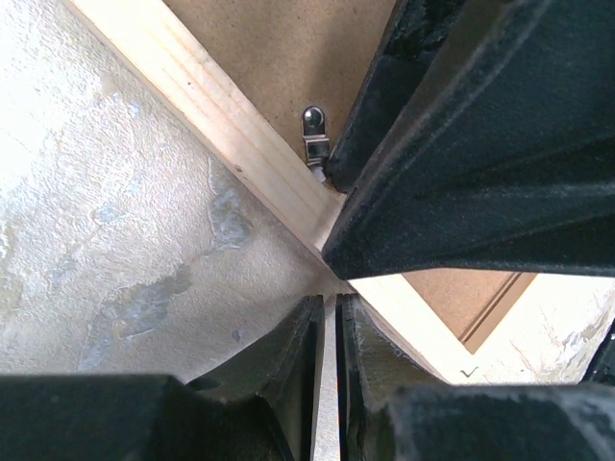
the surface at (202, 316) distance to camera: 0.14 metres
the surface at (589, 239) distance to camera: 0.07 metres
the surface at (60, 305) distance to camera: 0.12 metres
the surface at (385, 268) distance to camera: 0.09 metres
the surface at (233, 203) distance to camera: 0.13 metres
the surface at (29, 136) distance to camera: 0.11 metres
